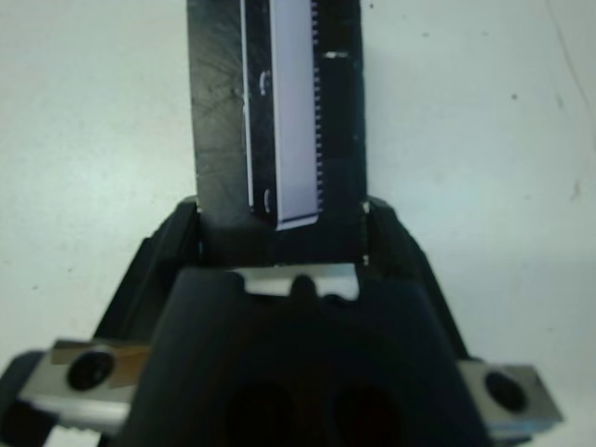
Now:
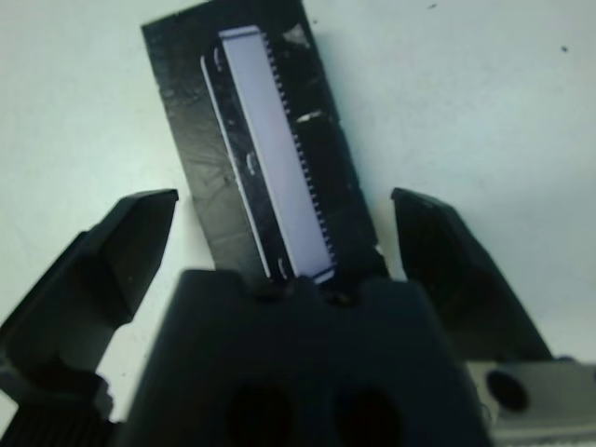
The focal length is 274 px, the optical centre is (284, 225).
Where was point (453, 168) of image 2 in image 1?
[416, 176]
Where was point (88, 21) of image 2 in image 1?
out of view
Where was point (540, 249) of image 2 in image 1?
[474, 260]
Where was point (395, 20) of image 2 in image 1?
[391, 50]
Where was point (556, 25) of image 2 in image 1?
[507, 90]
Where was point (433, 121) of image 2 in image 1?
[407, 135]
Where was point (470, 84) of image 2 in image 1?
[438, 115]
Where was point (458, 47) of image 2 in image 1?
[434, 85]
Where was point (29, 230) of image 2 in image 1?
out of view
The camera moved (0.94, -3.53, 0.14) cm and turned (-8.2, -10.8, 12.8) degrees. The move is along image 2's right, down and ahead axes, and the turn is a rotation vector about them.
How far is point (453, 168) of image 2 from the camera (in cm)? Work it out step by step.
Same point in image 1: (416, 176)
Lens distortion: small
Without the rotation = (416, 176) rotated by (8.2, 10.8, -12.8) degrees = (473, 86)
Disparity in y = 86 - 168 = -82 px
Pixels from centre = 86 - 225 = -139 px
Depth = (focal length × move down - pixels from centre × move ahead) / disparity = (274 × (-3.53) - (-139) × 0.14) / (-82) = (-967.22 - (-19.46)) / (-82) = -947.76 / (-82) = 11.6 cm
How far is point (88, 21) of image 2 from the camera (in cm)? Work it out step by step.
Same point in image 1: out of view, so can't triangulate
Estimated depth ≈ 12.4 cm
